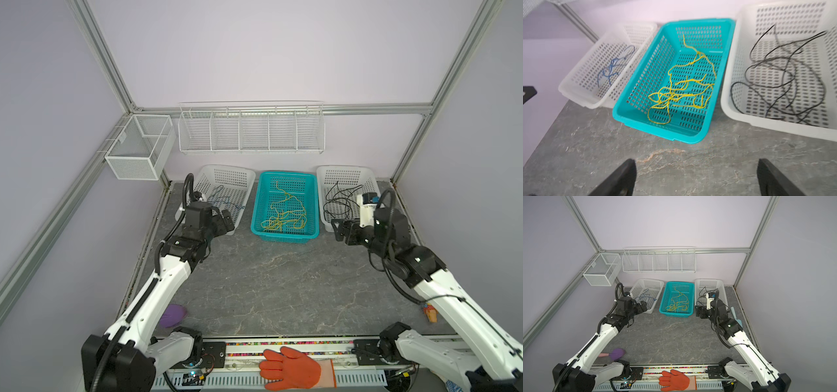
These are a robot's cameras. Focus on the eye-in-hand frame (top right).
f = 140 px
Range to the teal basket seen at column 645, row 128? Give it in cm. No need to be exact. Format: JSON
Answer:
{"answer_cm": 33}
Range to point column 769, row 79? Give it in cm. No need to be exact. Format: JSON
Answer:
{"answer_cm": 37}
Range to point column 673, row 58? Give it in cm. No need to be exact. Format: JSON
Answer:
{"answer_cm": 55}
